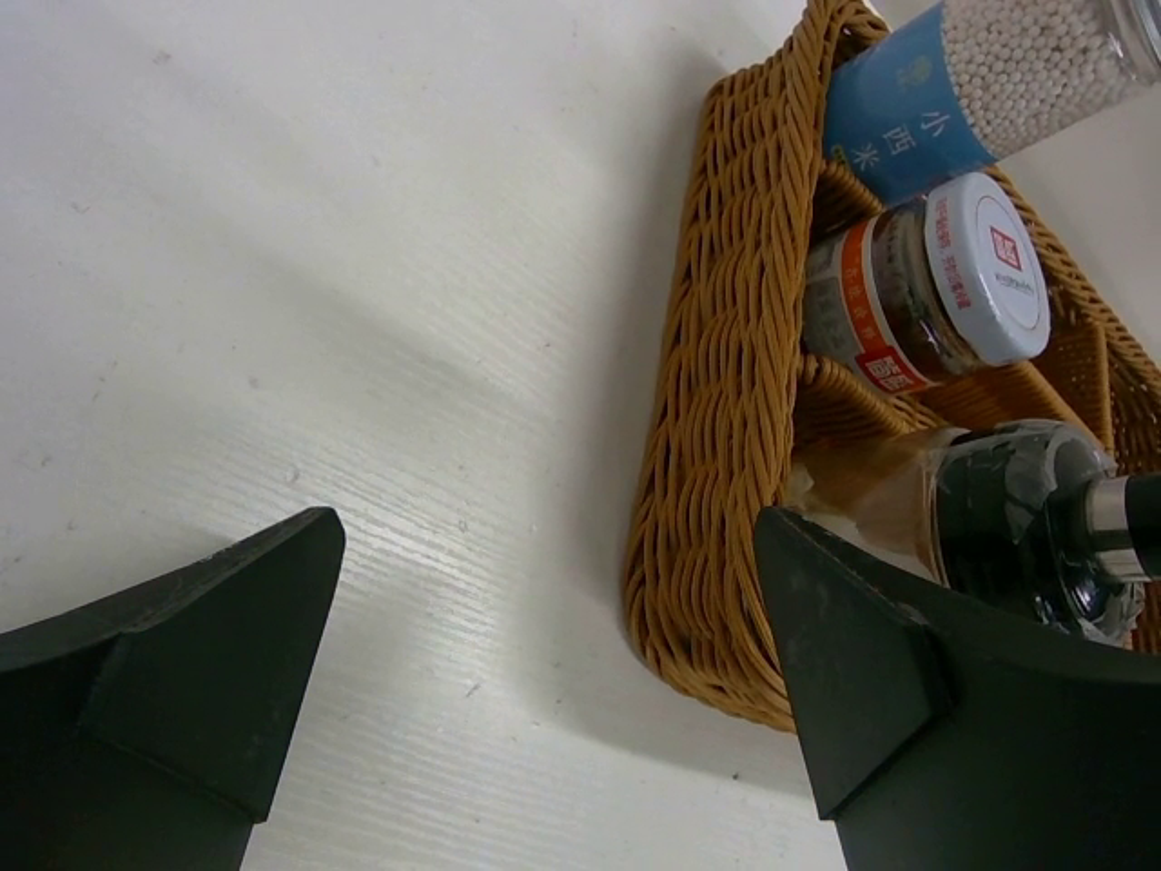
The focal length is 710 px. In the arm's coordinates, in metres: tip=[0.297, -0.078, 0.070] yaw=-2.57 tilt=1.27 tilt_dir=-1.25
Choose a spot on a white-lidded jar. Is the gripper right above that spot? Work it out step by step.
White-lidded jar: pixel (929, 294)
Going straight down, the gripper lands at: (419, 557)
Gap right in the picture ≈ 0.116 m
Gap up in the picture ≈ 0.078 m
Picture right, in the arm's axes = (cos(yaw), sin(yaw)) = (cos(-2.57), sin(-2.57)) = (-0.841, -0.541)
Picture up, in the arm's axes = (-sin(yaw), cos(yaw)) = (0.541, -0.841)
Move = gap right · picture right + gap up · picture up = 0.116 · (-0.841, -0.541) + 0.078 · (0.541, -0.841) = (-0.055, -0.128) m
Target = tip + move = (0.297, -0.078) + (-0.055, -0.128) = (0.242, -0.206) m
Distance to move = √((-0.055)² + (-0.128)²) = 0.139 m
Lined up (within 0.02 m)? 0.139 ≥ 0.02, so no
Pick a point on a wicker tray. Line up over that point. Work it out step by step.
Wicker tray: pixel (744, 398)
Going straight down, the gripper lands at: (419, 557)
Gap right in the picture ≈ 0.075 m
Gap up in the picture ≈ 0.048 m
Picture right, in the arm's axes = (cos(yaw), sin(yaw)) = (cos(-2.57), sin(-2.57)) = (-0.841, -0.541)
Picture up, in the arm's axes = (-sin(yaw), cos(yaw)) = (0.541, -0.841)
Move = gap right · picture right + gap up · picture up = 0.075 · (-0.841, -0.541) + 0.048 · (0.541, -0.841) = (-0.037, -0.081) m
Target = tip + move = (0.297, -0.078) + (-0.037, -0.081) = (0.260, -0.159) m
Distance to move = √((-0.037)² + (-0.081)²) = 0.089 m
Lined up already (within 0.02 m)? 0.089 ≥ 0.02, so no
